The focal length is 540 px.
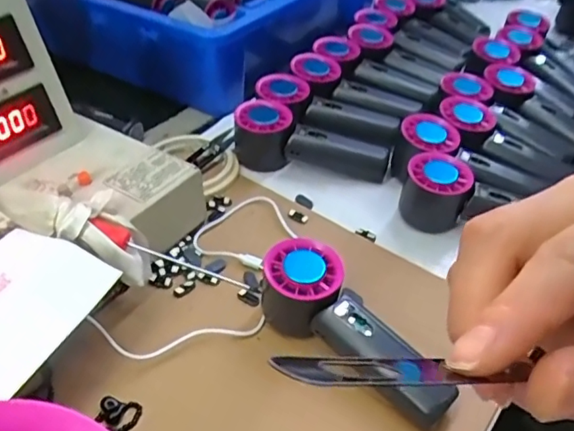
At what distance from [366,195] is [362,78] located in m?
0.172

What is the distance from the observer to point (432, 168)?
18.97 inches

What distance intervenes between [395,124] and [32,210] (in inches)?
14.17

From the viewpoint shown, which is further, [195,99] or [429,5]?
[429,5]

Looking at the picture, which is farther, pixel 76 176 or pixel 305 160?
pixel 305 160

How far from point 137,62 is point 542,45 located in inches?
20.45

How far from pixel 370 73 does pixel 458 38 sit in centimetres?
19.7

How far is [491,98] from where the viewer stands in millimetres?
577

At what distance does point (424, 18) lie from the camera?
751mm

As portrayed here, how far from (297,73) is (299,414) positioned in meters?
0.371

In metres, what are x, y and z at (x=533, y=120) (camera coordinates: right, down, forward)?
(0.262, -0.101, 0.574)

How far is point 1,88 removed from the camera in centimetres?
42.7

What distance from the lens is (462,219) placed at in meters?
0.485

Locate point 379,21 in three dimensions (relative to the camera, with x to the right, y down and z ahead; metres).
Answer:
(0.122, -0.255, 0.716)

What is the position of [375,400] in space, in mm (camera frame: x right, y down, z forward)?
(59, 123, 361)

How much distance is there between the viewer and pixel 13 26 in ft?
1.381

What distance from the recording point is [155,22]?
57.4 centimetres

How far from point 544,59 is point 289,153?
1.201 feet

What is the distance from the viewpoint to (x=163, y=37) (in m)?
0.597

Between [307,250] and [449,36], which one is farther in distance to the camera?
[449,36]

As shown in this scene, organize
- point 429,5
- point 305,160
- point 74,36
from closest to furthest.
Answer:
1. point 305,160
2. point 74,36
3. point 429,5

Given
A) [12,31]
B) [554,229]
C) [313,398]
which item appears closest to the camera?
[554,229]

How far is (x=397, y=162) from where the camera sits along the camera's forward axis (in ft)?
1.902
